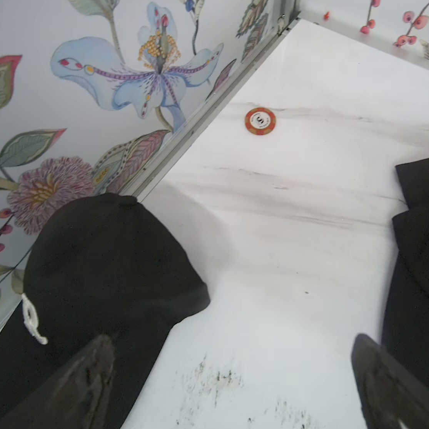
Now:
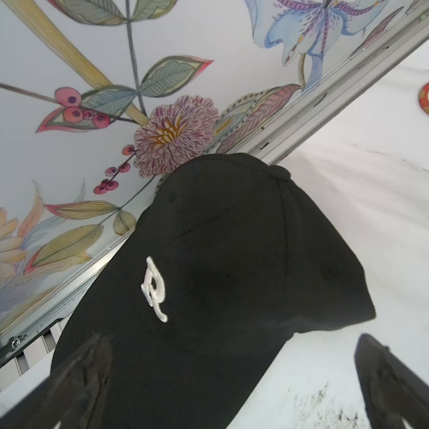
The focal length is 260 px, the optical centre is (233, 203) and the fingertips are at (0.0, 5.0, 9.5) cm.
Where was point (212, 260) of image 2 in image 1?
[68, 277]
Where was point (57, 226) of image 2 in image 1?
out of view
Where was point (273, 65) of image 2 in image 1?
[130, 120]
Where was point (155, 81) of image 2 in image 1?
[13, 154]
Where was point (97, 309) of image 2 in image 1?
out of view
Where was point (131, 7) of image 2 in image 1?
out of view
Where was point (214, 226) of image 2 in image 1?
[69, 252]
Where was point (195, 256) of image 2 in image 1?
[54, 278]
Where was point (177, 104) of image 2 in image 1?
[43, 167]
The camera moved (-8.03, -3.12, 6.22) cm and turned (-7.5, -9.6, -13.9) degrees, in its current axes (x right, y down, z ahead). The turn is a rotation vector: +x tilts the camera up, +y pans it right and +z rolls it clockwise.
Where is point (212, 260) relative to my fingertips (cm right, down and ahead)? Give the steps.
Match in image 1: (68, 277)
Lens distortion: small
Corrected for the turn = (68, 277) rotated by (7.5, 9.6, 13.9) degrees = (118, 205)
Shift in x = 118 − 212 = -94 px
Pixels from centre = 118 − 233 = -115 px
Depth = (focal length × move right − pixels from centre × move ahead) ÷ shift = (260 × (-8.03) − (-115) × 6.22) ÷ (-94) = (-2087.8 − (-715.3)) ÷ (-94) = -1372.5 ÷ (-94) = 14.6 cm
Right of the camera ≈ -1.2 cm
Down from the camera ≈ 3.0 cm
Offset = (right, down, depth) − fingertips = (-1.2, 3.0, 14.6) − (0.0, 5.0, 9.5) = (-1.2, -2.0, 5.1) cm
Would the fingertips close on that exact spot? no
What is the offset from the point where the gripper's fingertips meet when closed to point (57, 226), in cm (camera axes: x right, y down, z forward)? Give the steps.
Match in image 1: out of view, so can't triangulate
Depth by eye ≈ 22.5 cm
Right of the camera = (x − centre x) × depth ÷ focal length = (57 − 233) × 22.5 ÷ 260 = -15.2 cm
Down from the camera = (y − centre y) × depth ÷ focal length = (226 − 203) × 22.5 ÷ 260 = 2.0 cm
Offset = (right, down, depth) − fingertips = (-15.2, 2.0, 22.5) − (0.0, 5.0, 9.5) = (-15.2, -3.0, 13.0) cm
Would the fingertips close on that exact spot? no
